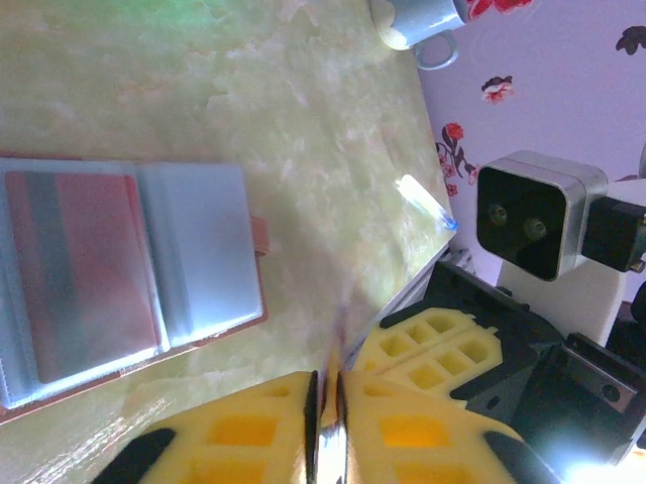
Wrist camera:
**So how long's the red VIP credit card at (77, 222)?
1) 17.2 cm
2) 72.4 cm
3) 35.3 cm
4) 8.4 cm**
4) 8.4 cm

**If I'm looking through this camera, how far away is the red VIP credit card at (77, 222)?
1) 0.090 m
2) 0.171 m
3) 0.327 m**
2) 0.171 m

